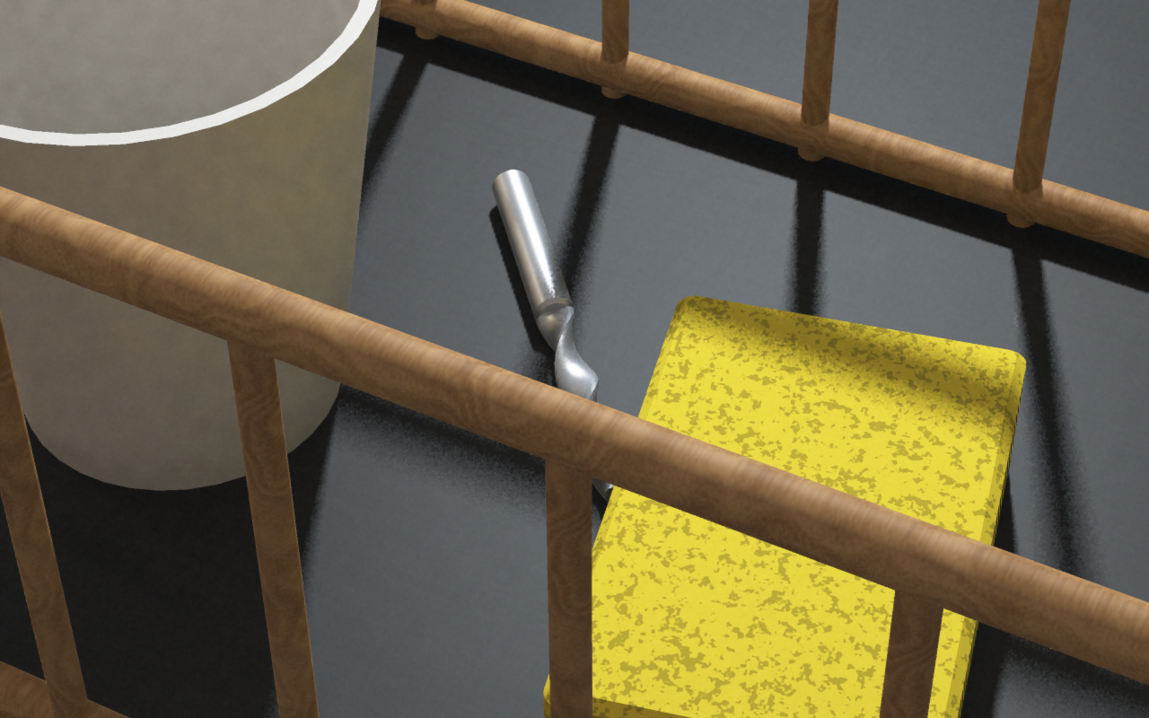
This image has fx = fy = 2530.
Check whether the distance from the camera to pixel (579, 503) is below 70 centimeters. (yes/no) yes
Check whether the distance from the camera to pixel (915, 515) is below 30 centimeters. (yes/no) no
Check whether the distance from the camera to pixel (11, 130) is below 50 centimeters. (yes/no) yes
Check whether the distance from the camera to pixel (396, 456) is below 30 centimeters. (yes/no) no
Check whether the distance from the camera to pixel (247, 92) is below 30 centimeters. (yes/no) no
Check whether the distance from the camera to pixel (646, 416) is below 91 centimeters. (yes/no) yes
